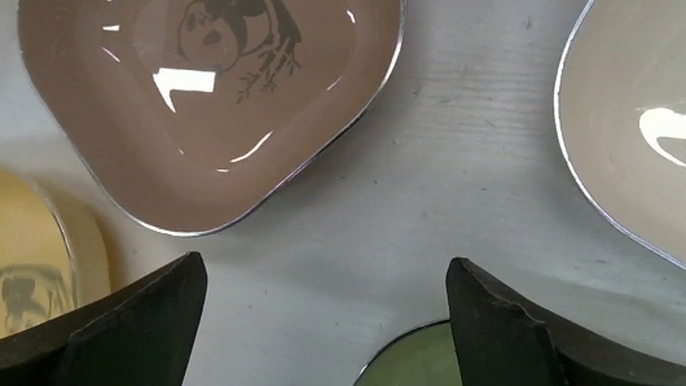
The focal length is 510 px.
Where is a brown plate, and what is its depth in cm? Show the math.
Position in the image: (209, 36)
Opposite edges: (26, 65), (392, 65)
Apparent size = 392 - 26 = 366 px
True size ≈ 15.2 cm
Distance = focal length * true size / apparent size = 510 * 15.2 / 366 = 21.2 cm
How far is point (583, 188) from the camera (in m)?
0.157
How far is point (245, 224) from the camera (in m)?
0.224
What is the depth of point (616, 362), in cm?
7.7
